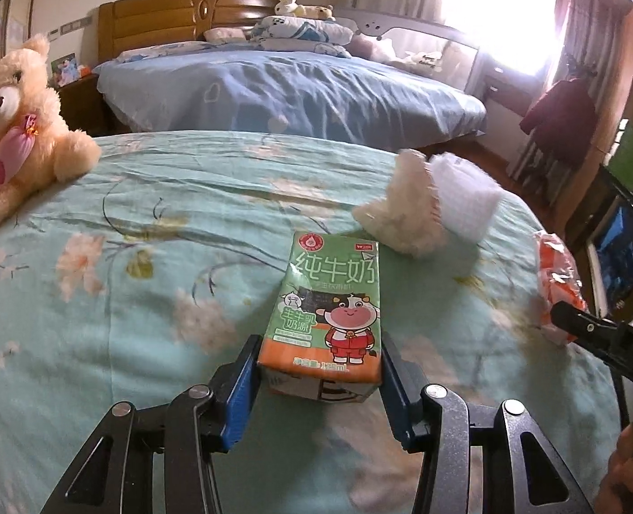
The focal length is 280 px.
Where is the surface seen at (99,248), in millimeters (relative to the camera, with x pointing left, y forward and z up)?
(161, 160, 9)

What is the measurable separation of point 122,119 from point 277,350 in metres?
1.14

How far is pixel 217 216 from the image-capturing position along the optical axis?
200 mm

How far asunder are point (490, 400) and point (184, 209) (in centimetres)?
25.3

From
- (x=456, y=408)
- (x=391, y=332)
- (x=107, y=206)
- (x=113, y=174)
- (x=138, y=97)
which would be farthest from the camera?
(x=138, y=97)

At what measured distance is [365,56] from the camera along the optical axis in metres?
1.72

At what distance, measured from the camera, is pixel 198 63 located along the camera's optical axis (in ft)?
1.37

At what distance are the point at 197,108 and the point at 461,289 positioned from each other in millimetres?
445

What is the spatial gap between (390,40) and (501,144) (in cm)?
133.4

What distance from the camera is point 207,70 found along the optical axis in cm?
38.6

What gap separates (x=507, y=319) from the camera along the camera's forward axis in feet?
0.56

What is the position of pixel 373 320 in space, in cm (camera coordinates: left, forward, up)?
(-2.3, 11.0, -2.6)

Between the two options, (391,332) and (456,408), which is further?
(391,332)

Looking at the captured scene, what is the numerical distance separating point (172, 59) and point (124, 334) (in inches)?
49.62

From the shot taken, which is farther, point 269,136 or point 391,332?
point 269,136

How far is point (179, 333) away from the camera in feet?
0.43

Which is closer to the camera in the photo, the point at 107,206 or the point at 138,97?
the point at 107,206

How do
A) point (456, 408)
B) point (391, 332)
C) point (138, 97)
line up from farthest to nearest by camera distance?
point (138, 97) → point (391, 332) → point (456, 408)

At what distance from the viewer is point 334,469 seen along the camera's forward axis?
9.5 centimetres

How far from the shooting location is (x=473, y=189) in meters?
0.20

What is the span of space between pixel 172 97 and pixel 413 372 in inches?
21.57

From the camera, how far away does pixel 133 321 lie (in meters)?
0.13

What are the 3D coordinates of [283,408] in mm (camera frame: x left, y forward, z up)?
(15, 114, -70)
